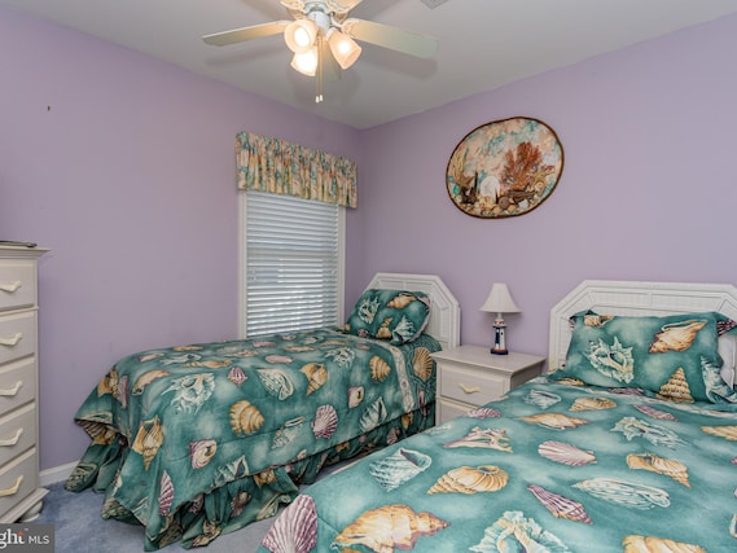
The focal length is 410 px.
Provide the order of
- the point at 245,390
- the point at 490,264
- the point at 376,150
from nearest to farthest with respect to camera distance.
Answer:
the point at 245,390 < the point at 490,264 < the point at 376,150

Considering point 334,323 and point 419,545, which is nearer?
point 419,545

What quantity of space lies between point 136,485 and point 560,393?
6.37ft

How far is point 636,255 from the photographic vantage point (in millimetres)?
2359

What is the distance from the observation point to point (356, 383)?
2.51 m

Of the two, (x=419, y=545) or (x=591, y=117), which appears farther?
(x=591, y=117)

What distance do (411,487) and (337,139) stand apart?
332 cm

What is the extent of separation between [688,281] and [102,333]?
3.41 metres

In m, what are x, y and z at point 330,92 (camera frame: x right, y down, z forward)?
(-0.29, -1.42, 3.17)

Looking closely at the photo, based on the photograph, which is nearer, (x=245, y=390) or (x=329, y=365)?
(x=245, y=390)

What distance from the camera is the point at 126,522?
6.52 feet

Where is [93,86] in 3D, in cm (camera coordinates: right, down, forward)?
(-164, -114, 250)

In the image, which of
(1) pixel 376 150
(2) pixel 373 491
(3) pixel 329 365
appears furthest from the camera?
(1) pixel 376 150

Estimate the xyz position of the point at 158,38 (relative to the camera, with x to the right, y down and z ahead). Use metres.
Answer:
(-1.25, -1.43, 2.48)

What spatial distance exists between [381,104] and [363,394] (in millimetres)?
2302

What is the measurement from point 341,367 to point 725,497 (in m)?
1.80

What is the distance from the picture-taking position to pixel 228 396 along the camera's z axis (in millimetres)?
1985

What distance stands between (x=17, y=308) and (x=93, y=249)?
74 centimetres

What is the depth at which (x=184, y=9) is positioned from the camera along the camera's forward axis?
7.18 ft

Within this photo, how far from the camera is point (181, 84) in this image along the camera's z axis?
2.84 metres

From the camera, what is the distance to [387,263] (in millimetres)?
3797

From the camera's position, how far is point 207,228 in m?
3.00

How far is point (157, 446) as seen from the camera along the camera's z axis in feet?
5.85
